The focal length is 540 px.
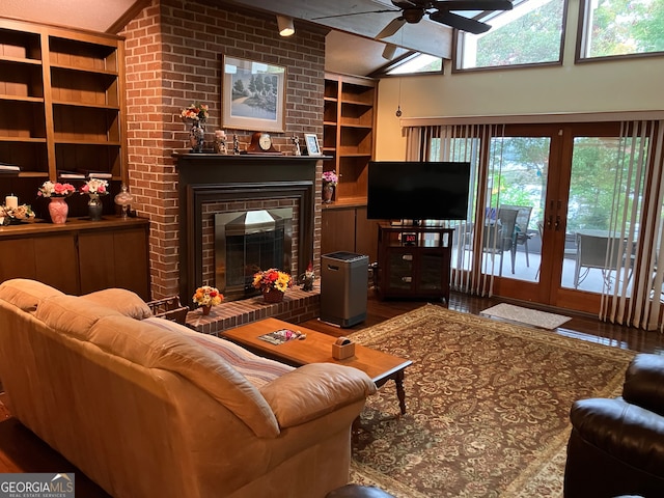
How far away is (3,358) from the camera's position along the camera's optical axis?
9.29 ft

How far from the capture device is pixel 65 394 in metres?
2.39

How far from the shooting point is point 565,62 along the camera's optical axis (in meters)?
5.40

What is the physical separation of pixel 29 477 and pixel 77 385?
2.23 feet

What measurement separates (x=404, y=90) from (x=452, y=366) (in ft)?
12.5

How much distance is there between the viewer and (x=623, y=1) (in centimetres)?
507

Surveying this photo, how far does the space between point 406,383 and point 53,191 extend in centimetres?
289

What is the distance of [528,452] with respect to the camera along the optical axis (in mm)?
2936

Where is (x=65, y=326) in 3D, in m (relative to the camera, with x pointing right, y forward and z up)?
(-1.07, 2.19, -0.31)

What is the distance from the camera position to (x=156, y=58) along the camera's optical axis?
13.6 ft

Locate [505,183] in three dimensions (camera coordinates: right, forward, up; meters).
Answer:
(1.90, 5.94, 0.72)

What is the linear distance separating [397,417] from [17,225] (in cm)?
295

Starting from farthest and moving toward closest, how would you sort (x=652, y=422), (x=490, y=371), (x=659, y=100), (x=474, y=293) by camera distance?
(x=474, y=293) → (x=659, y=100) → (x=490, y=371) → (x=652, y=422)

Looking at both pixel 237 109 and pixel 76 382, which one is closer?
pixel 76 382

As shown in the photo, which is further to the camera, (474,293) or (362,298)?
(474,293)

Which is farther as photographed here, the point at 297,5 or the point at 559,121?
the point at 559,121

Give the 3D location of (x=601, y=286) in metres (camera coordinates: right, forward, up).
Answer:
(2.68, 5.42, -0.38)

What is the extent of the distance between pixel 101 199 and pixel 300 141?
74.6 inches

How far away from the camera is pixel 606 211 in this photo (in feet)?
17.4

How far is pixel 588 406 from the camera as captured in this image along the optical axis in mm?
2260

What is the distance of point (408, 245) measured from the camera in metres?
5.86

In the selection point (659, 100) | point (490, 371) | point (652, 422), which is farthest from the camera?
point (659, 100)

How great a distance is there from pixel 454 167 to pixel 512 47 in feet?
4.68
